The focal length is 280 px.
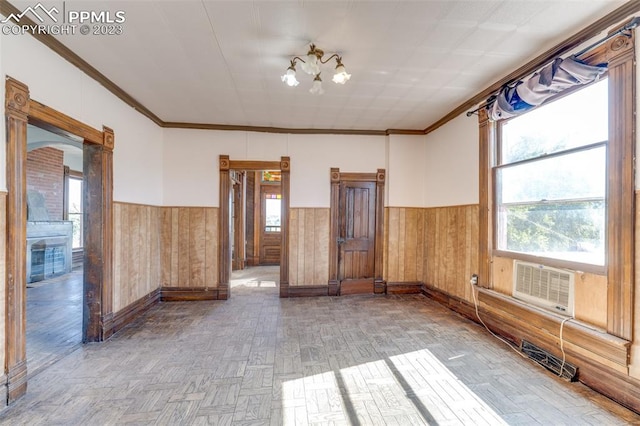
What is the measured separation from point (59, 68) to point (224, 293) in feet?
11.2

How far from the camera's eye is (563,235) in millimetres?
2572

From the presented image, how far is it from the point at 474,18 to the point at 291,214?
349 centimetres

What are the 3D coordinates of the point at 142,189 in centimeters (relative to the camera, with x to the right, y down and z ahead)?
(-248, -33, 397)

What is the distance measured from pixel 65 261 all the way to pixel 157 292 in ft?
12.0

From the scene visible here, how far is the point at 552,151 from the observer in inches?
106

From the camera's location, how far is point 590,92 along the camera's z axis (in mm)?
2359

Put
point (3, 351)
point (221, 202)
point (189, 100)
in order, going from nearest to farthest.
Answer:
point (3, 351) < point (189, 100) < point (221, 202)

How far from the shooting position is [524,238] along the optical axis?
3.02 meters

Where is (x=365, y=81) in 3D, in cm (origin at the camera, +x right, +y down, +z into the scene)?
(51, -147, 318)

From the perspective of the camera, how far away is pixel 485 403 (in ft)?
6.81

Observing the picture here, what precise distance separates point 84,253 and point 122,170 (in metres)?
1.06

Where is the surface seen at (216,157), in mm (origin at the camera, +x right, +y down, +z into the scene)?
(-1713, -918, 4703)

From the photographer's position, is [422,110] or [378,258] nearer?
[422,110]

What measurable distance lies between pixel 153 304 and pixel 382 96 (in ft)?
14.4

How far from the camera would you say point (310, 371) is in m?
2.49

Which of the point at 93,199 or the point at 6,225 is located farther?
the point at 93,199

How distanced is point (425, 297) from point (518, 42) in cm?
366

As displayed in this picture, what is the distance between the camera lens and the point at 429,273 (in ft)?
15.5

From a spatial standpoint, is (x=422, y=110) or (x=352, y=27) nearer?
(x=352, y=27)

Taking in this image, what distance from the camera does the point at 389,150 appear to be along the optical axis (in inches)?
194

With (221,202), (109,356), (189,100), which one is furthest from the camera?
(221,202)

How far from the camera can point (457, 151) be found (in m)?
4.06
